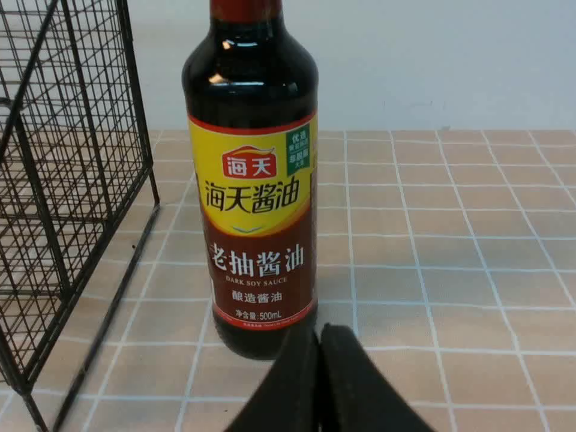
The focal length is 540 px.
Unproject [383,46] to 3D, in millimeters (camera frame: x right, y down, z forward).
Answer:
(100, -178, 572)

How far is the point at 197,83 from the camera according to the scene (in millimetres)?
242

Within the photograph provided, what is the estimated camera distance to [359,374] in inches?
3.30

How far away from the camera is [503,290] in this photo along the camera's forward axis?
15.45 inches

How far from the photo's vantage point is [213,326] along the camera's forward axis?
0.36 metres

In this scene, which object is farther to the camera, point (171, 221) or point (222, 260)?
point (171, 221)

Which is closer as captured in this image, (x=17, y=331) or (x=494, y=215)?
(x=17, y=331)

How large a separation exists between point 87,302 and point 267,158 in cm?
20.3

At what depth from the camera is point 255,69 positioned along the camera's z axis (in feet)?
0.78

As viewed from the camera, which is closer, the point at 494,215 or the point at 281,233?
the point at 281,233

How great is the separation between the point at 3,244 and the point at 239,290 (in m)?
0.22

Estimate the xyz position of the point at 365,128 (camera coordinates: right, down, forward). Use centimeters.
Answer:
(8.8, -10.1, 62.3)

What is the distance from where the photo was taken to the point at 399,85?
0.60 m

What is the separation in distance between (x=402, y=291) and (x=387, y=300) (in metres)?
0.02

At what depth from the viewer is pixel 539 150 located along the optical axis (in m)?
0.57

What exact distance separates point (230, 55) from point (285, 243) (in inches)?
3.95

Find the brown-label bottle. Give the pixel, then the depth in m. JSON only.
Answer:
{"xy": [255, 240], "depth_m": 0.280}

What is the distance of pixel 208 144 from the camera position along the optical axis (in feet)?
0.83
